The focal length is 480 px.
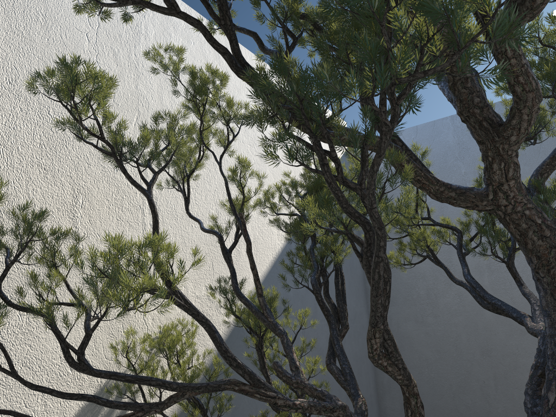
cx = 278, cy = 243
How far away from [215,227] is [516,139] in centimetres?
119

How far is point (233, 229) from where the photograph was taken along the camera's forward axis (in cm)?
300

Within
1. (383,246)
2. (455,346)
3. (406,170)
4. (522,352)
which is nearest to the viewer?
(383,246)

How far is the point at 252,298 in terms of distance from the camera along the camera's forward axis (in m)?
2.24

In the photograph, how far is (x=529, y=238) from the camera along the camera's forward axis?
1355mm

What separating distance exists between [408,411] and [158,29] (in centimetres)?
240

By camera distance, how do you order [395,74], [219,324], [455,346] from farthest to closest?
1. [455,346]
2. [219,324]
3. [395,74]

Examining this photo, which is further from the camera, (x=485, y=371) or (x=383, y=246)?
(x=485, y=371)

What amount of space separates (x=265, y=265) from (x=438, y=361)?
1997mm

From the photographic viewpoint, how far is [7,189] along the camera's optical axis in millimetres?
1828

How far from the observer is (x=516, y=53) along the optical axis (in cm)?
110

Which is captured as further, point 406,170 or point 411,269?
point 411,269

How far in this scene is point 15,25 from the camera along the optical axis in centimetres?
197

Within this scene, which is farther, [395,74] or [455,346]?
[455,346]

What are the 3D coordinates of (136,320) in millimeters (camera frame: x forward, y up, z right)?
(2246, -359, -662)

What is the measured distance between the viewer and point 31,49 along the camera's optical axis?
2.01 m

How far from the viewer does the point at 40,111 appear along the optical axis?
2002 mm

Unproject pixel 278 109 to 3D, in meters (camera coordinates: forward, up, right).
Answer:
(1.17, 0.33, 0.00)

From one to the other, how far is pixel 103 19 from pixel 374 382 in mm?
3914

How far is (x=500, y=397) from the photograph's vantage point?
3.93m

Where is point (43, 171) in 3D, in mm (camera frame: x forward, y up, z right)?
(1968, 293, -960)

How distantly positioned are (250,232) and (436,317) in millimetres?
2077

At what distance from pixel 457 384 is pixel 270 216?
2.23 m
